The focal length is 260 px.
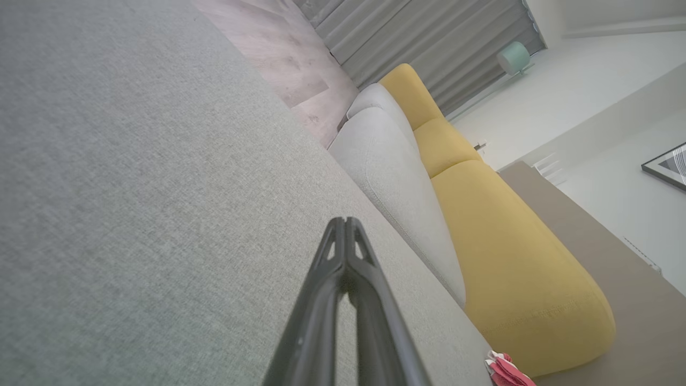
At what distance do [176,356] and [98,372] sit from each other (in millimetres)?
29

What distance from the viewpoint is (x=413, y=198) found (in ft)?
2.551

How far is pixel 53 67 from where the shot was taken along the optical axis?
13.9cm

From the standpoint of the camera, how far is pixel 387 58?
3.226 meters

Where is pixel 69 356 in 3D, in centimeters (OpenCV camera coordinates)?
(-10.5, 5.8, 9.4)

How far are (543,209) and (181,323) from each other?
1650 millimetres

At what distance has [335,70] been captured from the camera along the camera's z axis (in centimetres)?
280.7

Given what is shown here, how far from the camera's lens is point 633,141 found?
155.4 centimetres

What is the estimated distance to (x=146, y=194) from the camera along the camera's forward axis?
0.477 ft

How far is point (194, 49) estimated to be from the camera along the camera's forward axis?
264mm

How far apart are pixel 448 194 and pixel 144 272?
1475 millimetres

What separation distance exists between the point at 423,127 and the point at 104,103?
2695 millimetres

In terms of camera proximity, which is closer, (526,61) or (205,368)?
(205,368)

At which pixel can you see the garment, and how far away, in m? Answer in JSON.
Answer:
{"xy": [506, 371], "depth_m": 0.432}

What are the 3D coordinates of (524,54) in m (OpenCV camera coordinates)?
(1.855, -1.530, 2.586)

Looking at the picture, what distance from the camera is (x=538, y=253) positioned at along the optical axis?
2.712ft

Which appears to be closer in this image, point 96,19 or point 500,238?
point 96,19

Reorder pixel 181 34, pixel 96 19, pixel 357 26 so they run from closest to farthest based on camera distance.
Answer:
1. pixel 96 19
2. pixel 181 34
3. pixel 357 26
